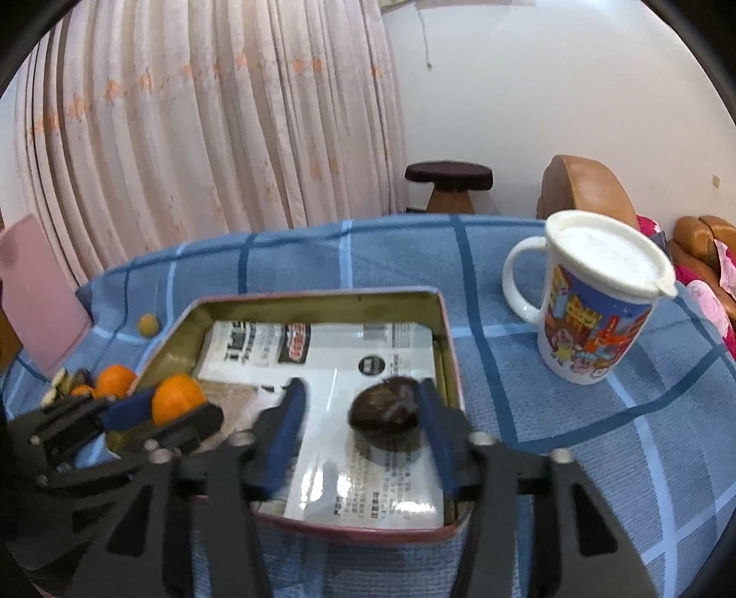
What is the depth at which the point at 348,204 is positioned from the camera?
73.20 inches

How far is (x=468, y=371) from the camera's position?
0.183 metres

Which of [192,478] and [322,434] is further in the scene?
[322,434]

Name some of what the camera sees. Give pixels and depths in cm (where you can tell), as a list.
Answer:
- dark brown fruit [385, 416]: 13.3 cm
- lidded mug [598, 299]: 11.0 cm
- tray [440, 318]
- pink board [37, 299]

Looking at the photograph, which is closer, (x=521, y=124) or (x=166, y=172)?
(x=166, y=172)

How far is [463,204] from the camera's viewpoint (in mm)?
1763

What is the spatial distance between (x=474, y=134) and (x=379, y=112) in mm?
777

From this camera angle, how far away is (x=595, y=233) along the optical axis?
138 millimetres

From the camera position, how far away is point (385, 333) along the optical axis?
0.214 metres

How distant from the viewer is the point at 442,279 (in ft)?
0.742

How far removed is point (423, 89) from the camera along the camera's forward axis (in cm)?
171.5

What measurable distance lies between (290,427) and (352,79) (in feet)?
6.970

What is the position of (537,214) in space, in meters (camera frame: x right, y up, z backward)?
(1.264, 0.709, -1.609)

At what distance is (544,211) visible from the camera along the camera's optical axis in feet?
4.372

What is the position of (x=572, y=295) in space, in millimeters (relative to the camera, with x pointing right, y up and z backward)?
(121, 11, -127)

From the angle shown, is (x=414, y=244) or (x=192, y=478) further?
(x=414, y=244)

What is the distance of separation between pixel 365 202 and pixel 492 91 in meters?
1.395

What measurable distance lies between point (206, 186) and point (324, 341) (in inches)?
45.45
